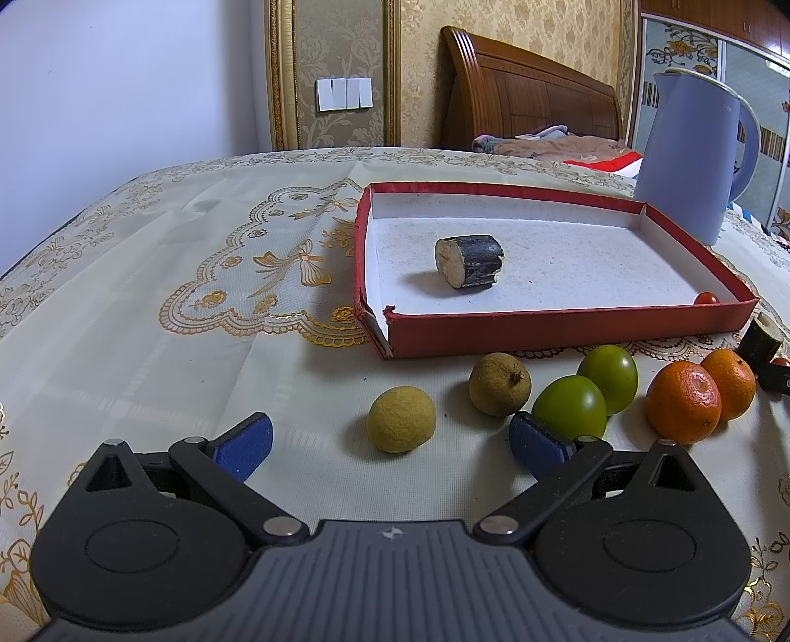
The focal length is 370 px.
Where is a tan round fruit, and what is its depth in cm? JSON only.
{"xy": [500, 384], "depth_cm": 15.1}
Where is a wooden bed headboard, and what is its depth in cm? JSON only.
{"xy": [508, 92], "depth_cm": 115.6}
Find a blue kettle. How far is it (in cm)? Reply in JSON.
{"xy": [687, 179], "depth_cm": 33.3}
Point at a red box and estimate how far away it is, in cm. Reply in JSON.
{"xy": [577, 253], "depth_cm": 29.0}
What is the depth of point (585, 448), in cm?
8.7
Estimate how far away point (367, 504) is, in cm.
12.7
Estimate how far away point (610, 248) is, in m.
0.302
